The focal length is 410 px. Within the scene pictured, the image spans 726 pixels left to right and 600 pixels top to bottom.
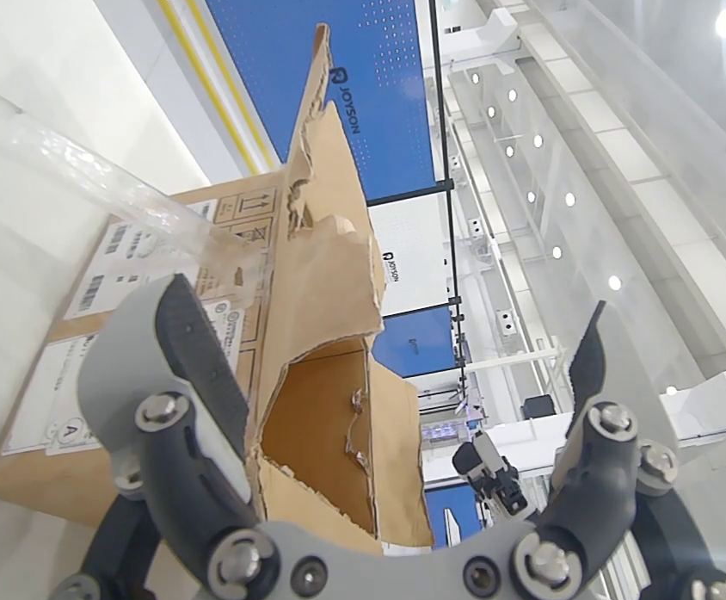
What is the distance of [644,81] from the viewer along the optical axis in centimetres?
545.4

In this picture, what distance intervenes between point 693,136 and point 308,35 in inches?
218.10

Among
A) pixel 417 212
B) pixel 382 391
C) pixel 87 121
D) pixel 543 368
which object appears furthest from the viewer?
pixel 543 368

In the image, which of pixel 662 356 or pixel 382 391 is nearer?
pixel 382 391

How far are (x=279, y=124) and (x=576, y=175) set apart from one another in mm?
5806

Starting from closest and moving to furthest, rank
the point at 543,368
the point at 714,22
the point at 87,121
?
the point at 87,121, the point at 714,22, the point at 543,368

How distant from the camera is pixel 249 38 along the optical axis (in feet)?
6.39

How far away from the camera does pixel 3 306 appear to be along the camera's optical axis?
0.27 meters

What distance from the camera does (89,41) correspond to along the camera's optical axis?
1.228 ft

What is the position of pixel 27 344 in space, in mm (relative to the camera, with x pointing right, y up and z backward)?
(-220, -29, -278)

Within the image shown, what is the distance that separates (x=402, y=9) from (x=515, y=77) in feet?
23.25

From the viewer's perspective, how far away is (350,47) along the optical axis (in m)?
2.02

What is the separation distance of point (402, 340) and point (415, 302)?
710 mm

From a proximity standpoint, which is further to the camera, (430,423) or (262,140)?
(430,423)

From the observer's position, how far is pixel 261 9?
6.078 ft

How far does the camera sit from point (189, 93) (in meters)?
1.84

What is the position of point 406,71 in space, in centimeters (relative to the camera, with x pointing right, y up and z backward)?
(22.9, 122.1, -213.8)

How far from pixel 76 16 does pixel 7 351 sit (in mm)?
304

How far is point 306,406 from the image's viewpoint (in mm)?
548

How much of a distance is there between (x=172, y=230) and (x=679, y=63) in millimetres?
7081

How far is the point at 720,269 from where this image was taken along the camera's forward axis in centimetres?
456.3

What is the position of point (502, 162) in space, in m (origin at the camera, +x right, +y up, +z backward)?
(2.767, 2.730, -7.876)

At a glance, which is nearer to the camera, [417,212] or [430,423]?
[417,212]
